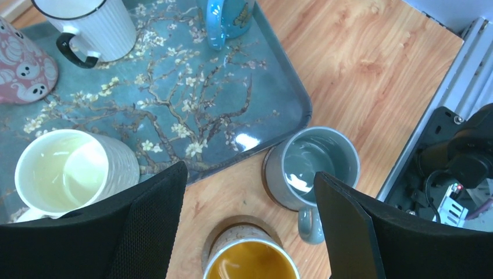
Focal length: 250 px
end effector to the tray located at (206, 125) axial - 17.1 cm
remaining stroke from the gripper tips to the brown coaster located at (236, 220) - 5.6 cm
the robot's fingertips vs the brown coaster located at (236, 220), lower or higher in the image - higher
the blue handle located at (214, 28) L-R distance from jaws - 4.8 cm to the left
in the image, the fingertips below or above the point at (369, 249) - above
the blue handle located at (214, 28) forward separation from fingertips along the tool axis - 22.2 cm
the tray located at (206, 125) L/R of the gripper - left
